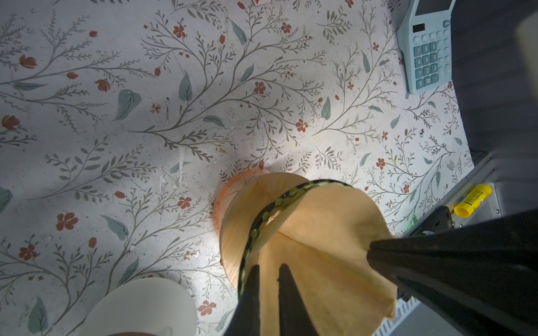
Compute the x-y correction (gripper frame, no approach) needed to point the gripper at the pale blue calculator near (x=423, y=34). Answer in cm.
Shift 27.0 cm to the right and 13.5 cm up.
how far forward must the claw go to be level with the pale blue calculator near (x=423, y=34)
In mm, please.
Estimated 322 mm.
